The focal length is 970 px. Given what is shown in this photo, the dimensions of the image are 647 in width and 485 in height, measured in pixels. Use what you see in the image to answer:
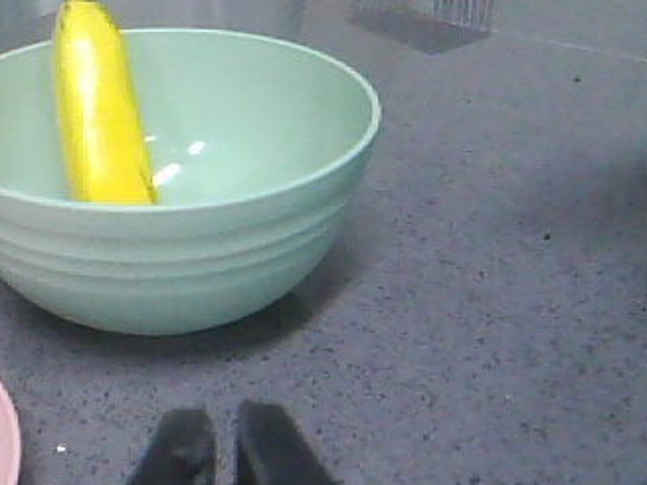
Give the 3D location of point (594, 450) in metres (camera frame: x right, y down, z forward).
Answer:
(0.103, 0.080, 0.389)

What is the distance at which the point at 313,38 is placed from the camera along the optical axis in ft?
2.589

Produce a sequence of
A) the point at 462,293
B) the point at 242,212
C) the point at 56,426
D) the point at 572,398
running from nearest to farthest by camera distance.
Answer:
the point at 242,212, the point at 56,426, the point at 572,398, the point at 462,293

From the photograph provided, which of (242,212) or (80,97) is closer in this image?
(242,212)

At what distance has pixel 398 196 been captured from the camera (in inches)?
22.20

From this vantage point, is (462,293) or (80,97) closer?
(80,97)

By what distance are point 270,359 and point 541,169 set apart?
0.835 ft

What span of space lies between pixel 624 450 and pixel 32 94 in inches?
12.15

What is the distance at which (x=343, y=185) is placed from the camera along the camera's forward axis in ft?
1.245

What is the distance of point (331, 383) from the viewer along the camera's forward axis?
0.412 metres

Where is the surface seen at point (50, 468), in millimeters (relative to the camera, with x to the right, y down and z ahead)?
(-102, 84, 356)

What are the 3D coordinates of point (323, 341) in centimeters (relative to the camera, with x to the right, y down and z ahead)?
(0.0, 4.4, 43.8)

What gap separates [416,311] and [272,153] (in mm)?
109

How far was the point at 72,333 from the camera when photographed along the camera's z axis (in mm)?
427

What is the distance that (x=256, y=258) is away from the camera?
365 mm

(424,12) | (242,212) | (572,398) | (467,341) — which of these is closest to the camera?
(242,212)

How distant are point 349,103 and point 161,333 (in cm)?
13.8

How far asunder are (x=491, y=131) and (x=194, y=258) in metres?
0.343

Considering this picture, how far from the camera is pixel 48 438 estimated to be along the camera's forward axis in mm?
370

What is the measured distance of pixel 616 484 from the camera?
37.4 cm

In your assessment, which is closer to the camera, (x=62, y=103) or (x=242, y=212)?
(x=242, y=212)

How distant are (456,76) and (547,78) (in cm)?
6.5

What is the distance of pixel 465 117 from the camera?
0.666m
